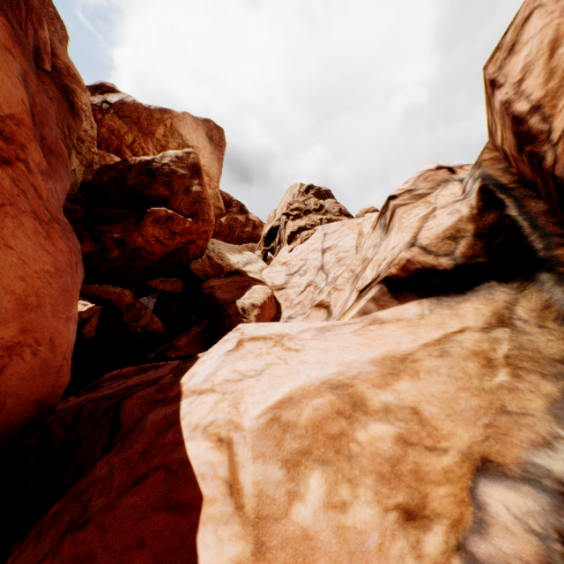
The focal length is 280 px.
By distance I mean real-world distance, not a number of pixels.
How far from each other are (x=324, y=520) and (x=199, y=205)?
2414cm

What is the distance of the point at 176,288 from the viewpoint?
94.7 ft

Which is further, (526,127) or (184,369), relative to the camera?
(184,369)

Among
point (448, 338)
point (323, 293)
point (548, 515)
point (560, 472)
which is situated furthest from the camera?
point (323, 293)

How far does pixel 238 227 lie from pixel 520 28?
3935 cm

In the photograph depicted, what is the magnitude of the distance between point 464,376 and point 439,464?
4.58ft

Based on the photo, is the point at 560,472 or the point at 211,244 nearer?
the point at 560,472

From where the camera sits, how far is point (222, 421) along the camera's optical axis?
3957mm

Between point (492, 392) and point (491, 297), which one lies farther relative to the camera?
point (491, 297)

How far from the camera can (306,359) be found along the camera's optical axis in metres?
5.04

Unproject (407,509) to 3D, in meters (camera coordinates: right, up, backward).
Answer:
(1.35, -2.46, -3.04)

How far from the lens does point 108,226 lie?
2020 cm

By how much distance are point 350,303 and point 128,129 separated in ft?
126

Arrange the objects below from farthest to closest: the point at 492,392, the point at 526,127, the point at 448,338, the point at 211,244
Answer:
the point at 211,244 > the point at 526,127 > the point at 448,338 > the point at 492,392

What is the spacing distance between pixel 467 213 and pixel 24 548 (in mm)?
9851

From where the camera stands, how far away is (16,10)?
978 centimetres

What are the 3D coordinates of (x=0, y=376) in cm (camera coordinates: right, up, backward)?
(-558, -188, -559)

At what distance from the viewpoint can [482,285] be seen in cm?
572

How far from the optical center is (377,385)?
409cm

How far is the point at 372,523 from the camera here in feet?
9.79

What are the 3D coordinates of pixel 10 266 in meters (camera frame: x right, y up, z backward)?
(-5.66, 0.32, -5.88)

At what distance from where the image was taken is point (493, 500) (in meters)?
3.03

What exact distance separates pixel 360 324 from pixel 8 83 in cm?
985
